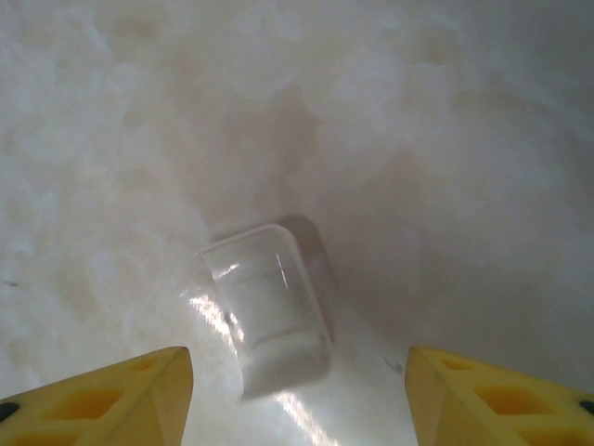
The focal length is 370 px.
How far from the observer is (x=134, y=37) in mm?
149

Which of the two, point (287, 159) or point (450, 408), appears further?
point (287, 159)

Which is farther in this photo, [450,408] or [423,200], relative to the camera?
[423,200]

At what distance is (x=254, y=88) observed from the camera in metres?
0.138

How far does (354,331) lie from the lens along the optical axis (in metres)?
0.128

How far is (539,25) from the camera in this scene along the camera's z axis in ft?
0.393

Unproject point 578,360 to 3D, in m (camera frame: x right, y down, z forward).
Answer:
(0.089, 0.042, 0.115)

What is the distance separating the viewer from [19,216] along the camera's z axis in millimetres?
156

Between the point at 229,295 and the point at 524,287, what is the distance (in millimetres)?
102

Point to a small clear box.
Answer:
(269, 311)

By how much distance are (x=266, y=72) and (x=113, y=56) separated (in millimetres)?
67

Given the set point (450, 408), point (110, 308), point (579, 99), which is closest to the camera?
point (450, 408)

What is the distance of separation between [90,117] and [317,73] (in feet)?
0.316

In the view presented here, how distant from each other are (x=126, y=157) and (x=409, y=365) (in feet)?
0.423

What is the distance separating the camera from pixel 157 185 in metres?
0.144

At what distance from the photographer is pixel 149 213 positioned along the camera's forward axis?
14.5 centimetres

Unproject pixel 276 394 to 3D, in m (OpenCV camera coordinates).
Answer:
(-0.008, 0.061, 0.133)

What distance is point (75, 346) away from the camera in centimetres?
14.9
